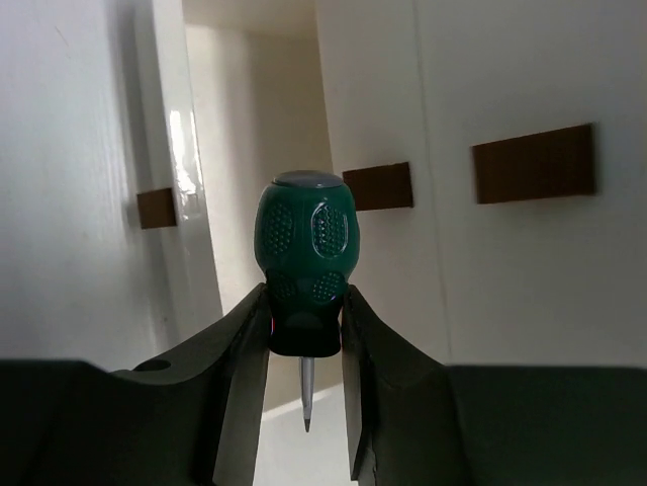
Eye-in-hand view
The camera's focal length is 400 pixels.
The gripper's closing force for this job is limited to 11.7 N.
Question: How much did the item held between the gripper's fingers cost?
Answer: The photo can't tell us what it cost.

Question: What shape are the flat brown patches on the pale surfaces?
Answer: They are roughly rectangular.

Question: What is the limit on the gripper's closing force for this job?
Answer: 11.7 N

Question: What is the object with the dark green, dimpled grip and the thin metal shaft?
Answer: It is a screwdriver.

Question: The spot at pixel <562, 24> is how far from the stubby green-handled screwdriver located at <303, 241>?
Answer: 103 mm

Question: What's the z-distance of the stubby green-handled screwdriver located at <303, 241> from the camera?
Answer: 119 mm

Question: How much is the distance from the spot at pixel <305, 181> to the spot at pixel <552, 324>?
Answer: 96 mm

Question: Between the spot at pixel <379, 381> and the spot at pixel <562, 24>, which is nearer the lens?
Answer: the spot at pixel <379, 381>

